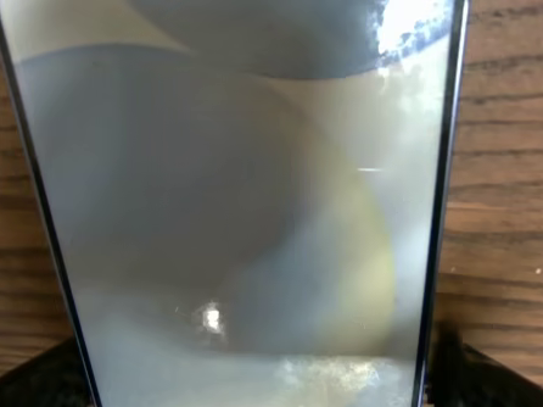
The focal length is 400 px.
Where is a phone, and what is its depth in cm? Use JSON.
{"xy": [236, 122], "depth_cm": 6.7}
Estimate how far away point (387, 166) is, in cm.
6.9
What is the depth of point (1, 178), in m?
0.081
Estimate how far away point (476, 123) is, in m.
0.076
